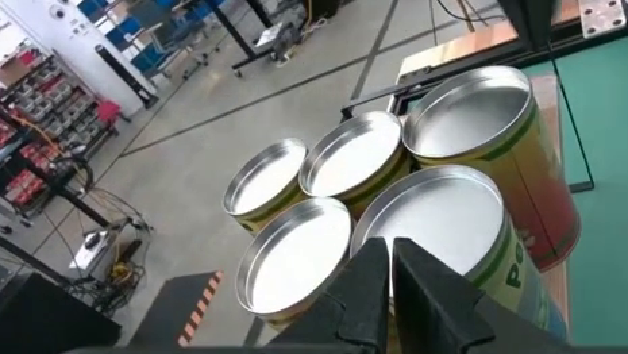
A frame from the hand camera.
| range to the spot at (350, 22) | 3.9 meters. |
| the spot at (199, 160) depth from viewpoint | 3.6 meters. |
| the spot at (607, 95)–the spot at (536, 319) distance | 0.4 meters. |
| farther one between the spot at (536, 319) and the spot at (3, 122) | The spot at (3, 122). |
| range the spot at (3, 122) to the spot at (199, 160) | 1.3 meters. |
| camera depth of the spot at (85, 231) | 3.5 meters. |
